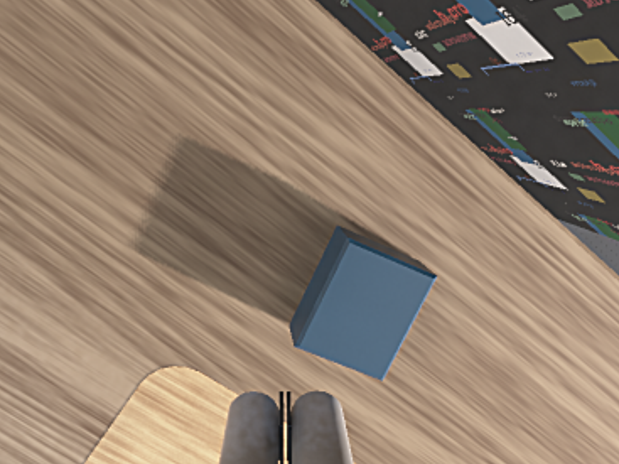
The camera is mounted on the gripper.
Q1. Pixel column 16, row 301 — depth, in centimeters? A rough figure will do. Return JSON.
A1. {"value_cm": 18}

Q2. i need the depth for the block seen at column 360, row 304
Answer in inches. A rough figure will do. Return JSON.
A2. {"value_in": 7}

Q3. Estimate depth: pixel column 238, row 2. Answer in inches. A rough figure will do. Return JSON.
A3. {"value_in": 7}

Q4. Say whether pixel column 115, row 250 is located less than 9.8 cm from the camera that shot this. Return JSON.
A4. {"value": false}

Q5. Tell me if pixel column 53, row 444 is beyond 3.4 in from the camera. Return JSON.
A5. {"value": true}

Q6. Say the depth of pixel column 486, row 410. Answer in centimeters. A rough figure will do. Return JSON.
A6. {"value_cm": 22}

